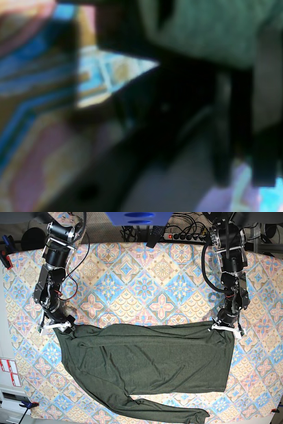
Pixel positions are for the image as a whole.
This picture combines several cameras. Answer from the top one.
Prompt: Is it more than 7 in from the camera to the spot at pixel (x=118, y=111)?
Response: no

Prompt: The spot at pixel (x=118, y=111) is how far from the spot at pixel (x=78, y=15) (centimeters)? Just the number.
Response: 2.8

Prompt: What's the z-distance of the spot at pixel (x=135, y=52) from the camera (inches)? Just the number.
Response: 4.2

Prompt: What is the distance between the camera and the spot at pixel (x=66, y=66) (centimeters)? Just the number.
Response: 11.0

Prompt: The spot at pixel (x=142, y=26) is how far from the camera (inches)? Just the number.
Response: 4.0

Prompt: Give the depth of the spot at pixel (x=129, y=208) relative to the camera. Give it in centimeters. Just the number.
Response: 6.8

